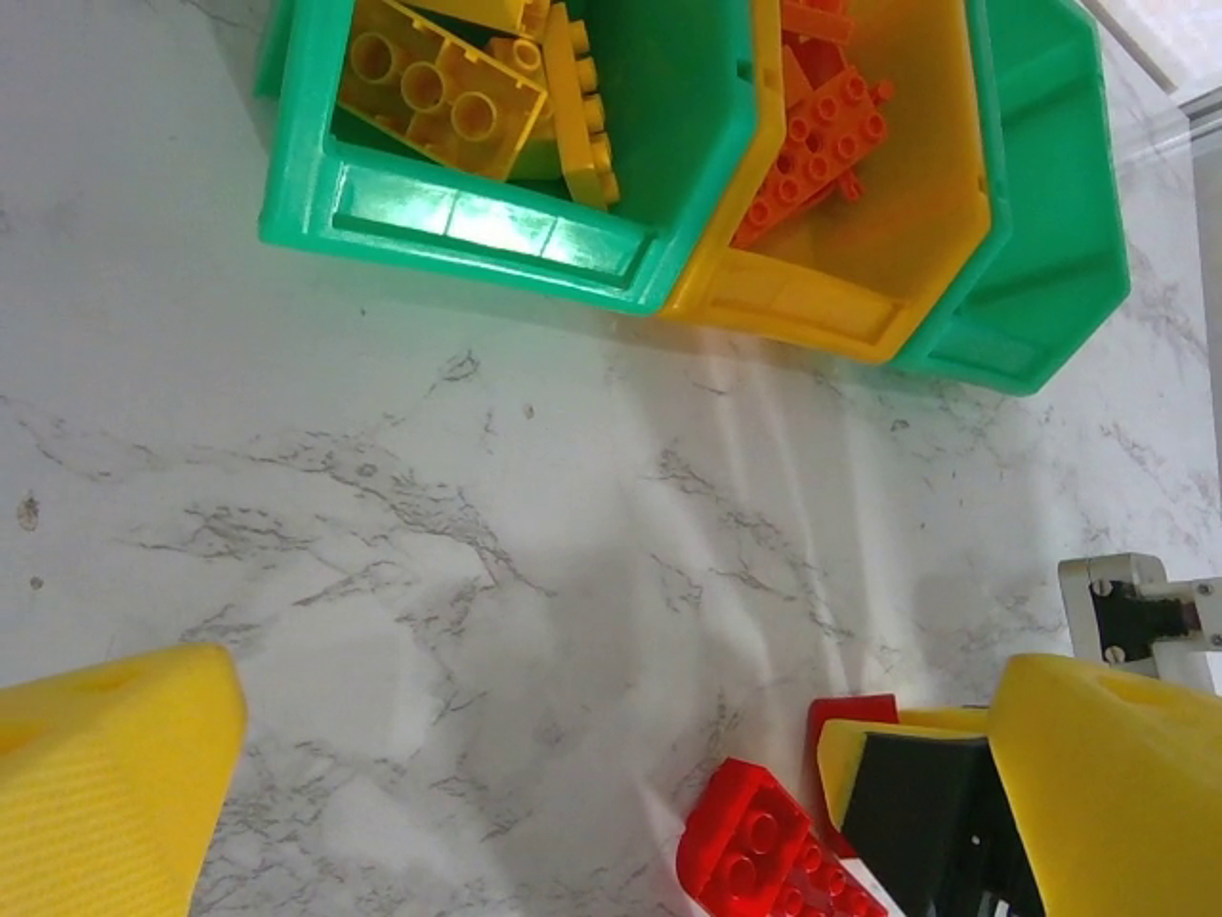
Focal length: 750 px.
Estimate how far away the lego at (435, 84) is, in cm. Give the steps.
Actual span ≈ 3.2 cm
Edge pixels: (403, 141), (461, 40)
Apparent span = √((461 − 403)² + (141 − 40)²) = 116 px
Distance from the camera = focal length × actual span ÷ apparent span = 750 × 3.2 ÷ 116 = 20.7 cm
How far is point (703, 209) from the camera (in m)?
0.222
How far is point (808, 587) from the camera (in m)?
0.311
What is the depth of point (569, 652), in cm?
24.4
